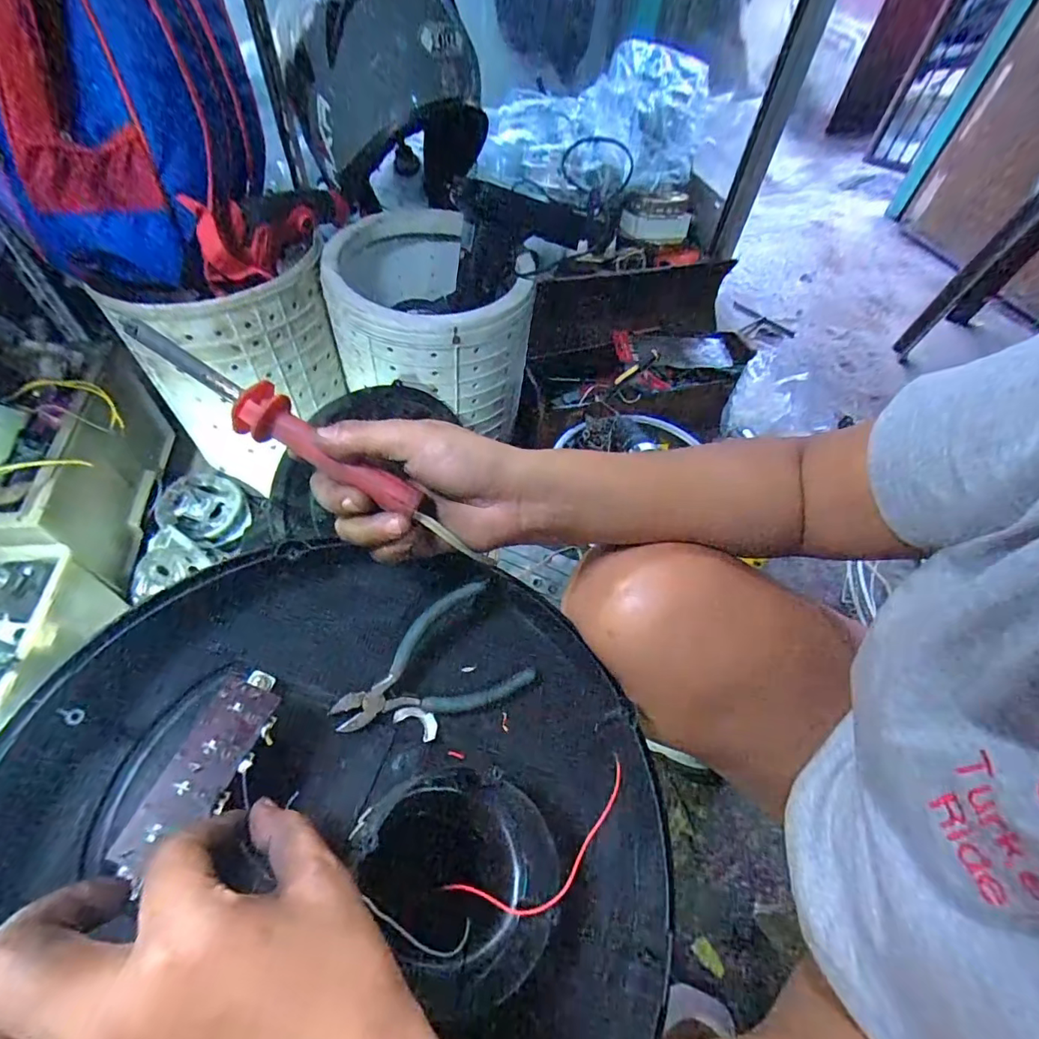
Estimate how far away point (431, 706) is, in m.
0.300
